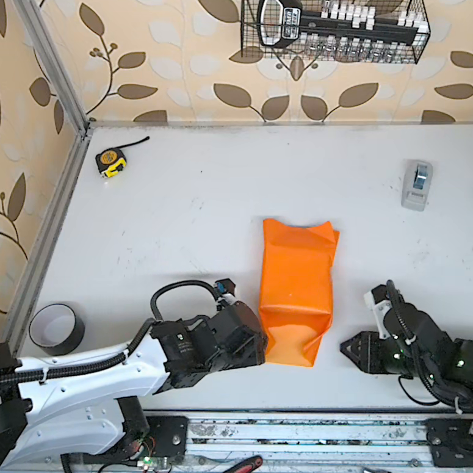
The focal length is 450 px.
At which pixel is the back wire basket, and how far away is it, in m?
(293, 9), 0.833 m
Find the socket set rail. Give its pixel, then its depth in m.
(282, 23), 0.862 m
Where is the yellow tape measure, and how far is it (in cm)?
(109, 162), 110.4 cm
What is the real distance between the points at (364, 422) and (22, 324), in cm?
68.8
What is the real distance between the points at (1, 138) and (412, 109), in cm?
99.2
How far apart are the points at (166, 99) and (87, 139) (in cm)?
24.4
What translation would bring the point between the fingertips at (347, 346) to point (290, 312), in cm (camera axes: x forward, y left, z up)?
0.1, 10.7, 6.6
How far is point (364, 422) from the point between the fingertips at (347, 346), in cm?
12.6
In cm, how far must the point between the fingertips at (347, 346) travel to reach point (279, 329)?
13.2
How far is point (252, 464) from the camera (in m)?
0.72
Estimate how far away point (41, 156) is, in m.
1.07
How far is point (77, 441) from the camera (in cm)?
57.4
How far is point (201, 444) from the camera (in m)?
0.76
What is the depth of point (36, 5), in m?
1.00
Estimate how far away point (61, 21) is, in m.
1.03
